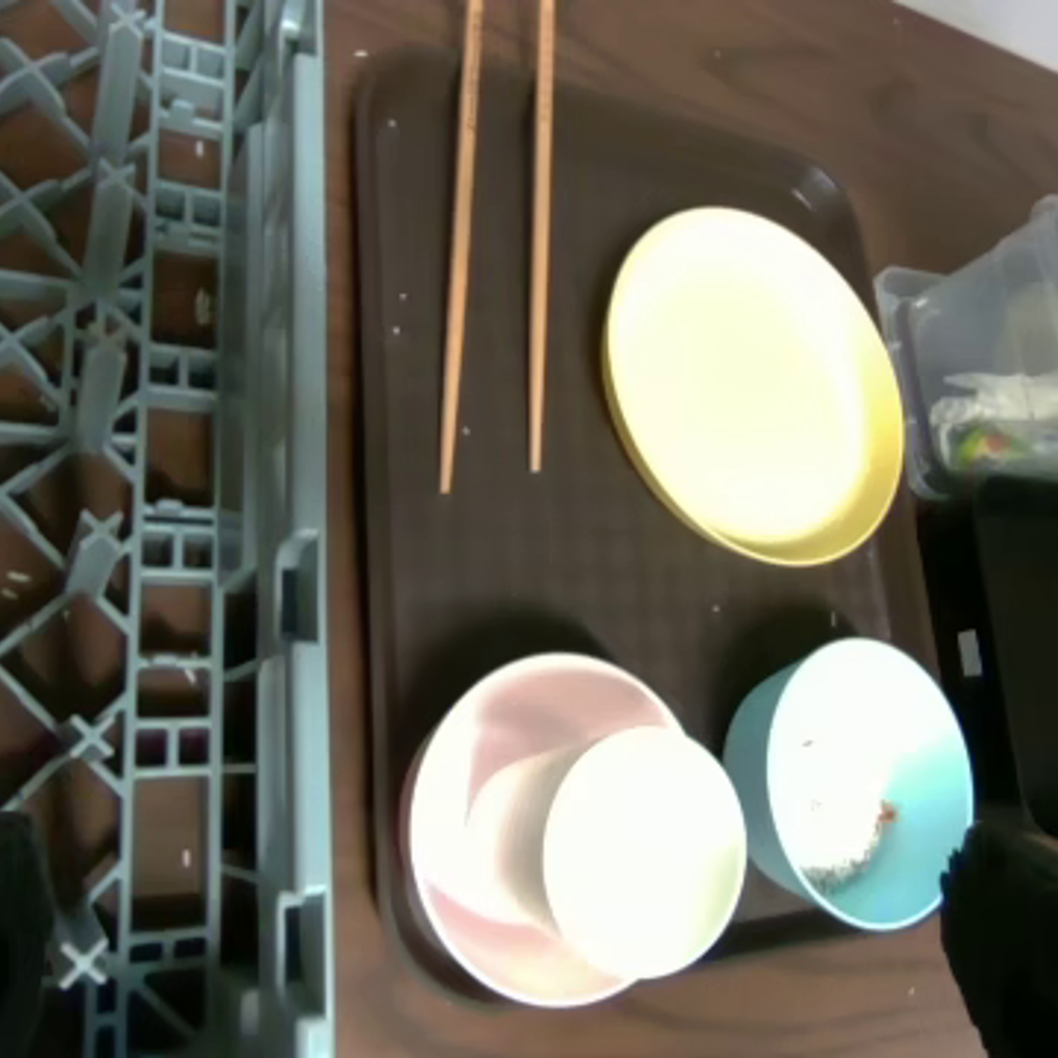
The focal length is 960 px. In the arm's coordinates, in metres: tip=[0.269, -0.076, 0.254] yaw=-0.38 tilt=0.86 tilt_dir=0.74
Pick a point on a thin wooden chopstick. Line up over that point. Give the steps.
Thin wooden chopstick: at (471, 60)
Going straight down, the gripper lands at: (141, 830)
Offset right in the image ≈ 0.105 m
Offset up in the image ≈ 0.348 m
Image right, in the arm's axes = (cos(yaw), sin(yaw)) = (cos(-0.38), sin(-0.38)) = (0.929, -0.371)
Image up, in the arm's axes = (-sin(yaw), cos(yaw)) = (0.371, 0.929)
Move = offset right * image right + offset up * image up = 0.105 * (0.929, -0.371) + 0.348 * (0.371, 0.929) = (0.227, 0.284) m
New position = tip + move = (0.269, -0.076) + (0.227, 0.284) = (0.496, 0.208) m
Length of the move = sqrt(0.227^2 + 0.284^2) = 0.364 m
Lined up to begin with (within 0.02 m)? 0.364 >= 0.02, so no
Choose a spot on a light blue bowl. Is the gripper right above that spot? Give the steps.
Light blue bowl: at (856, 674)
Going straight down, the gripper lands at: (141, 830)
Offset right in the image ≈ 0.294 m
Offset up in the image ≈ 0.070 m
Image right, in the arm's axes = (cos(yaw), sin(yaw)) = (cos(-0.38), sin(-0.38)) = (0.929, -0.371)
Image up, in the arm's axes = (-sin(yaw), cos(yaw)) = (0.371, 0.929)
Move = offset right * image right + offset up * image up = 0.294 * (0.929, -0.371) + 0.070 * (0.371, 0.929) = (0.299, -0.044) m
New position = tip + move = (0.269, -0.076) + (0.299, -0.044) = (0.568, -0.120) m
Length of the move = sqrt(0.299^2 + (-0.044)^2) = 0.302 m
Lined up (within 0.02 m)? 0.302 >= 0.02, so no
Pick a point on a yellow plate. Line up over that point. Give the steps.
Yellow plate: at (750, 386)
Going straight down, the gripper lands at: (141, 830)
Offset right in the image ≈ 0.269 m
Offset up in the image ≈ 0.218 m
Image right, in the arm's axes = (cos(yaw), sin(yaw)) = (cos(-0.38), sin(-0.38)) = (0.929, -0.371)
Image up, in the arm's axes = (-sin(yaw), cos(yaw)) = (0.371, 0.929)
Move = offset right * image right + offset up * image up = 0.269 * (0.929, -0.371) + 0.218 * (0.371, 0.929) = (0.331, 0.103) m
New position = tip + move = (0.269, -0.076) + (0.331, 0.103) = (0.600, 0.027) m
Length of the move = sqrt(0.331^2 + 0.103^2) = 0.347 m
Lined up to begin with (within 0.02 m)? 0.347 >= 0.02, so no
